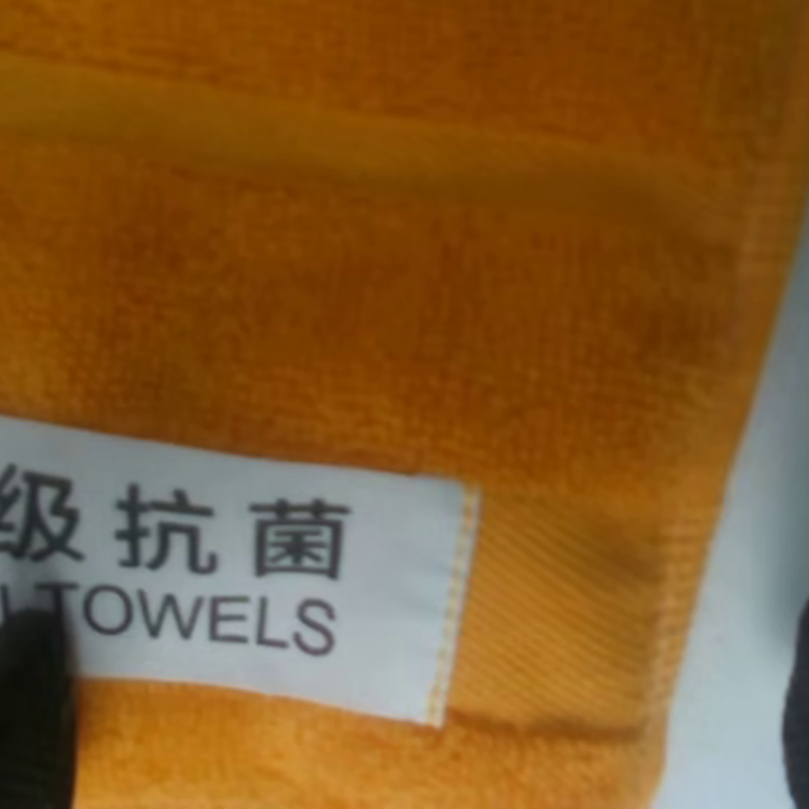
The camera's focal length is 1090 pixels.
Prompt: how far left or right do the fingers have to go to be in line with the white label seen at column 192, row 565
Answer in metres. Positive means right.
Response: -0.023

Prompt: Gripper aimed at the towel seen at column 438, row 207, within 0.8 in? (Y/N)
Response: N

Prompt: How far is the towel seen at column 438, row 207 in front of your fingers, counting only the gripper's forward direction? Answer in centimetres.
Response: 0.8

